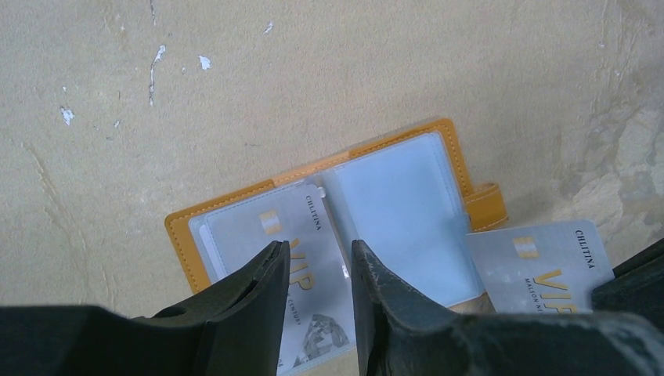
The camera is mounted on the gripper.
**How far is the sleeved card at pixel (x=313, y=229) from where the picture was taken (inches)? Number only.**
6.6

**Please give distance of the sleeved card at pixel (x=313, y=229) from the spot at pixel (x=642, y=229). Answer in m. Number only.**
0.205

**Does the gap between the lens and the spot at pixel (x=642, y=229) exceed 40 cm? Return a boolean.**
False

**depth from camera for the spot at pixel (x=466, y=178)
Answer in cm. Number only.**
18.5

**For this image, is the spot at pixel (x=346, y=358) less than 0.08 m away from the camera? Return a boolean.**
False

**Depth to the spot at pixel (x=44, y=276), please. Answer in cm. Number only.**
16.7

